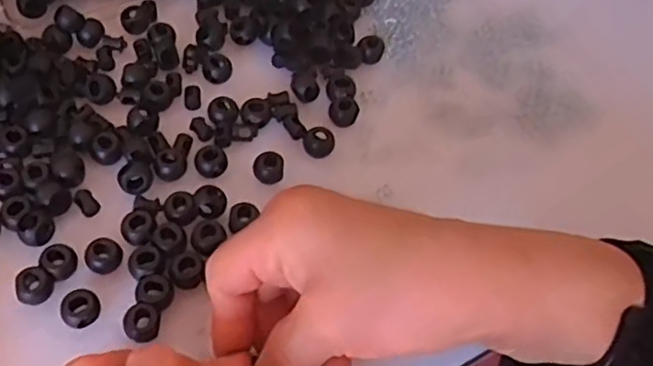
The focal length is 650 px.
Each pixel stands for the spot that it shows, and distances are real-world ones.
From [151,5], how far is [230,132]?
4.33 inches

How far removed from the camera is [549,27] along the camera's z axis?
17.23 inches

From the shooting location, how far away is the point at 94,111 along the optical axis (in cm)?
35.8

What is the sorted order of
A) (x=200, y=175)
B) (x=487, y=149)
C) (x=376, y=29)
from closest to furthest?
(x=200, y=175) < (x=487, y=149) < (x=376, y=29)

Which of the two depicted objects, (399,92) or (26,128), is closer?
(26,128)

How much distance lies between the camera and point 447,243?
244 mm

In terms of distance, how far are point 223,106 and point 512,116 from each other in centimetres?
17.2

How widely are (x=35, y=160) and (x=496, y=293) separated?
0.802 feet

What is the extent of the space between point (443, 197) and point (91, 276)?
0.620ft

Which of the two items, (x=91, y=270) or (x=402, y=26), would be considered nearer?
(x=91, y=270)

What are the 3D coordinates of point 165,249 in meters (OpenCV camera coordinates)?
(-0.079, 0.033, 0.317)

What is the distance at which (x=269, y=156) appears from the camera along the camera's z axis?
1.147 feet

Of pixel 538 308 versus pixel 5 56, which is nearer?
pixel 538 308

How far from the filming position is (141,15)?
0.397 metres

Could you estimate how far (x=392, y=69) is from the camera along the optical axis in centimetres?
40.7

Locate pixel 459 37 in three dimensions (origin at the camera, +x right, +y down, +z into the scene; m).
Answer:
(0.085, -0.094, 0.424)

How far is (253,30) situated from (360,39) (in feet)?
0.219

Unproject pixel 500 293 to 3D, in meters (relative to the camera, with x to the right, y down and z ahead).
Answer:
(0.061, 0.039, 0.239)

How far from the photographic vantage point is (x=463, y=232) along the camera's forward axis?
249mm

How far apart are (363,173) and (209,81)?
0.356ft

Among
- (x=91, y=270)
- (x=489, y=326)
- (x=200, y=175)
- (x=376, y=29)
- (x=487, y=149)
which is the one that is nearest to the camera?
(x=489, y=326)

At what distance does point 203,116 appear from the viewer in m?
0.367

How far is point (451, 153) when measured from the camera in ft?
1.252
